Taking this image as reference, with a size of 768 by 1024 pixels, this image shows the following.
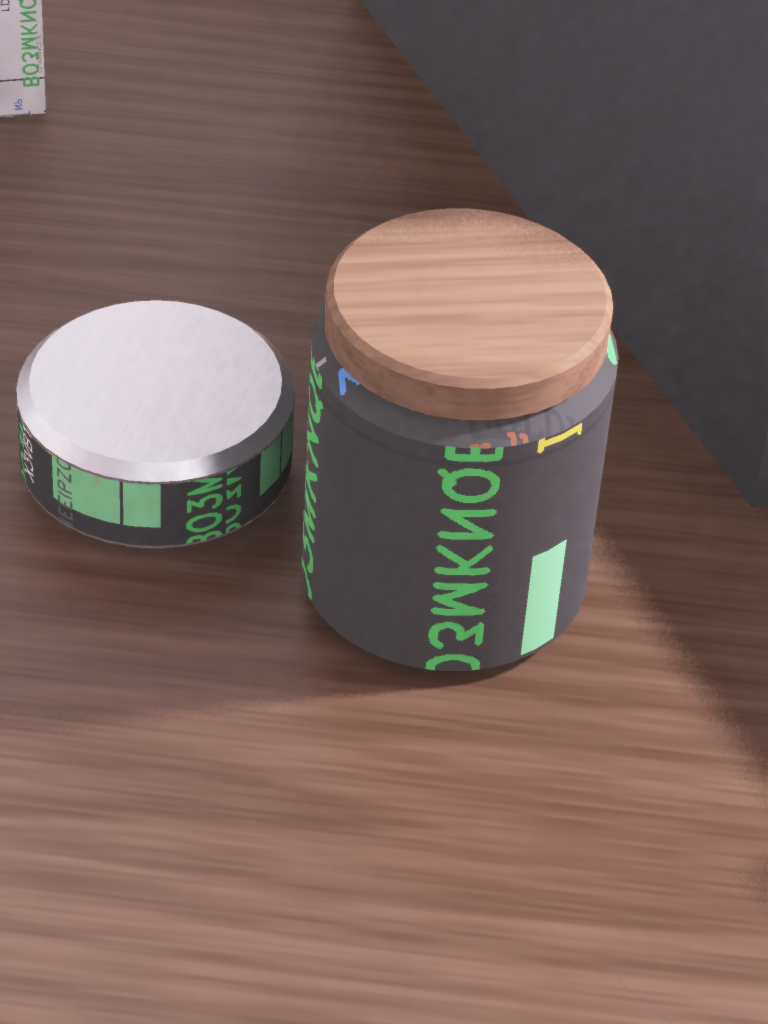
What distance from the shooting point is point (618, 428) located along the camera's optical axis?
0.881 m

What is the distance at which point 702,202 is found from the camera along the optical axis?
83.7 centimetres

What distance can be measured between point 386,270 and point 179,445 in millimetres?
97

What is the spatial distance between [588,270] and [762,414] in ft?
0.341

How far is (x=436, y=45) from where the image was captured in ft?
3.285

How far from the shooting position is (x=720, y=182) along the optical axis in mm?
823

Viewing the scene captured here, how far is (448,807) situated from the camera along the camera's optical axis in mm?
758

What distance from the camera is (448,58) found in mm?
994

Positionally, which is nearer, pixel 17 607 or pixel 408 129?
pixel 17 607

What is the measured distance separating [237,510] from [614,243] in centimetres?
16.8

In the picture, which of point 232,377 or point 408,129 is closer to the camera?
point 232,377

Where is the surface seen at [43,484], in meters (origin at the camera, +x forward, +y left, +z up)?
(0.825, 0.103, 0.008)

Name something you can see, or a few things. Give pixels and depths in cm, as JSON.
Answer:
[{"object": "can", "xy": [155, 424], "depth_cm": 81.7}]

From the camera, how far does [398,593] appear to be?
2.530ft

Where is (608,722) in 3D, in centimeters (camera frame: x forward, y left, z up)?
(78.5, -6.5, -6.1)

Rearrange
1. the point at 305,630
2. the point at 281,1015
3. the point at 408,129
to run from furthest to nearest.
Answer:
the point at 408,129 > the point at 305,630 > the point at 281,1015

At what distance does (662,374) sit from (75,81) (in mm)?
263

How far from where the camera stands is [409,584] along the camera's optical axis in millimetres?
767
